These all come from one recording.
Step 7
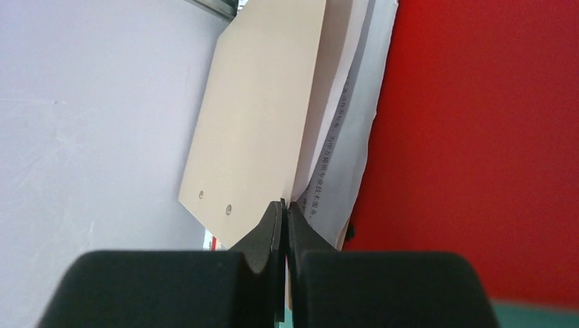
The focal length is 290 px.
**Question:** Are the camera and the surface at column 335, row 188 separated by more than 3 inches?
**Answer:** Yep.

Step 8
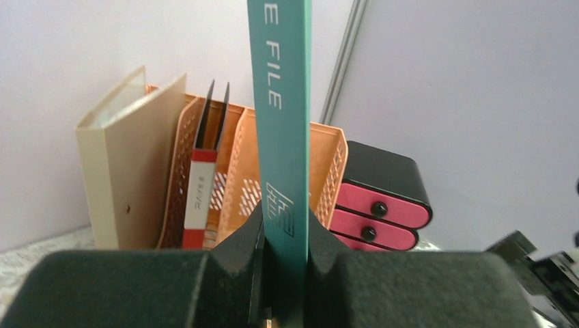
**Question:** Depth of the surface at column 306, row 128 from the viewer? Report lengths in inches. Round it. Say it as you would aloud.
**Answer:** Three inches.

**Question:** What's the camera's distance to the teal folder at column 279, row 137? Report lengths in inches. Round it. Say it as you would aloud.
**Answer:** Three inches.

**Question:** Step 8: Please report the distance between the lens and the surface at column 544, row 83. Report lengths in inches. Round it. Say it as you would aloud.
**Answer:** Twenty-three inches.

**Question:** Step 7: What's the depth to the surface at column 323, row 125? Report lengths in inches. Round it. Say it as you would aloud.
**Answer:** Six inches.

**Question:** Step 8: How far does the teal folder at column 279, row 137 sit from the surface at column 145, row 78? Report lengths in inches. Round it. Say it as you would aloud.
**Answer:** Eighteen inches.

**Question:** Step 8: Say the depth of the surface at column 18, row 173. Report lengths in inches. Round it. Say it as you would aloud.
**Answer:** Seventeen inches.

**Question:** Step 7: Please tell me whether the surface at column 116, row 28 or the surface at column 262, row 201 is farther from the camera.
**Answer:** The surface at column 116, row 28.

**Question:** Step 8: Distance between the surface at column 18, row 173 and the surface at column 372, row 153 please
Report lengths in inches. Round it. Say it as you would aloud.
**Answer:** Twenty-five inches.

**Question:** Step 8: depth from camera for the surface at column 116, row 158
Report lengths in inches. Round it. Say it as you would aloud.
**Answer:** Eleven inches.

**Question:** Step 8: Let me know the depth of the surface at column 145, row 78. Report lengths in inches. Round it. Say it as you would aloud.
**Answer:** Eighteen inches.

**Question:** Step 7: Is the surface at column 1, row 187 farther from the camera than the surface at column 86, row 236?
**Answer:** Nope.

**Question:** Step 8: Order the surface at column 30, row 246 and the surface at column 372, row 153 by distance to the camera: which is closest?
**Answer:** The surface at column 30, row 246.

